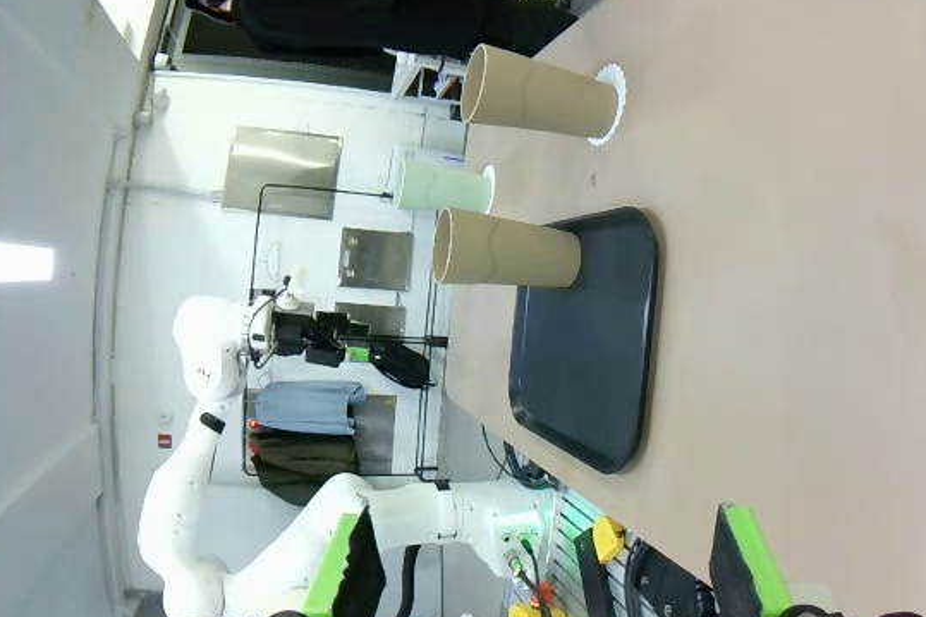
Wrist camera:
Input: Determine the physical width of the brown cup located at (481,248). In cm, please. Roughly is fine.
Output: About 7 centimetres, judging by the image.
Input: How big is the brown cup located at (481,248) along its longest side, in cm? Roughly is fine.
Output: Approximately 17 centimetres.
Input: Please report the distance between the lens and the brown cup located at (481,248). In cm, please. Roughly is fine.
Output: The brown cup located at (481,248) sits about 65 centimetres away.
